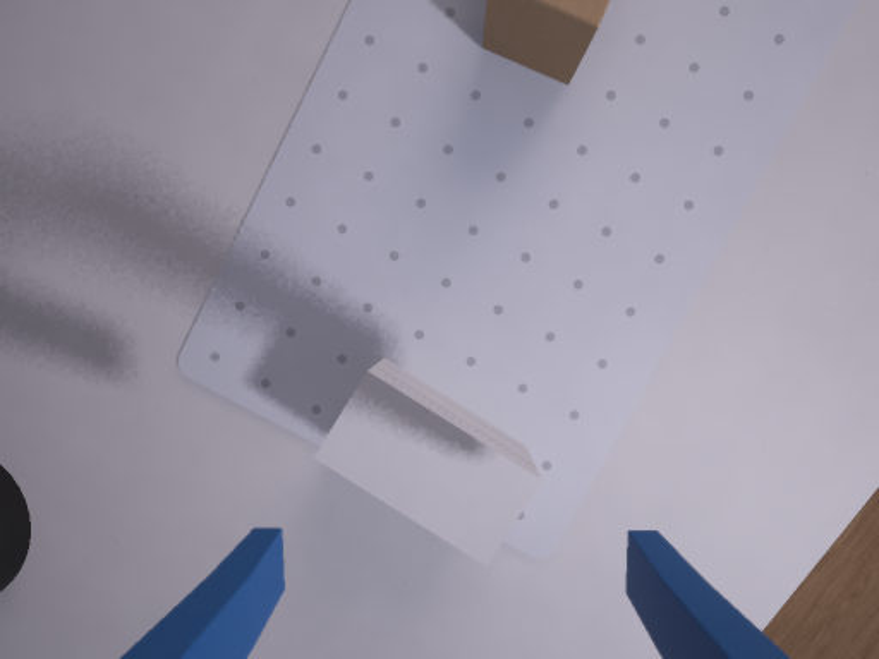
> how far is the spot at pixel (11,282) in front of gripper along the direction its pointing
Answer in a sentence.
The remaining forward travel before the fingers are even with the spot at pixel (11,282) is 11.1 cm.
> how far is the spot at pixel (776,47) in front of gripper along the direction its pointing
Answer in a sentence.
The remaining forward travel before the fingers are even with the spot at pixel (776,47) is 11.2 cm.
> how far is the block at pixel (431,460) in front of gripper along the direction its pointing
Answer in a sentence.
The remaining forward travel before the fingers are even with the block at pixel (431,460) is 5.5 cm.
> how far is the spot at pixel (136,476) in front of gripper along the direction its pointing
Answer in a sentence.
The remaining forward travel before the fingers are even with the spot at pixel (136,476) is 10.5 cm.
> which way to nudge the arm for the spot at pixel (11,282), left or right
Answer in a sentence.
In this image, the spot at pixel (11,282) sits on the gripper's left.
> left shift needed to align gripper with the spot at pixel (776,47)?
No.
